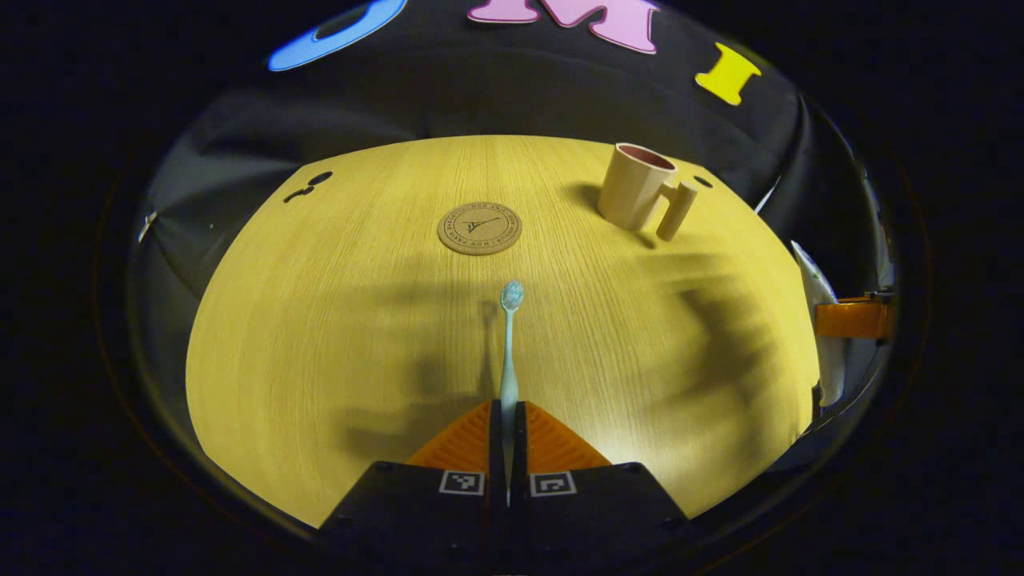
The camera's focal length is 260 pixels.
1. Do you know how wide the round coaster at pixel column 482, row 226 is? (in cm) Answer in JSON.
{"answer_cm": 8.8}
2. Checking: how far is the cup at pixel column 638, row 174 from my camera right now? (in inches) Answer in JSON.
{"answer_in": 8.4}
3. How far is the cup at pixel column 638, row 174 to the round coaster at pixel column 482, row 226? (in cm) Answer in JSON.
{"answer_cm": 17.8}
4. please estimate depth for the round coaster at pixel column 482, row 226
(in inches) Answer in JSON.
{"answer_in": 10.2}
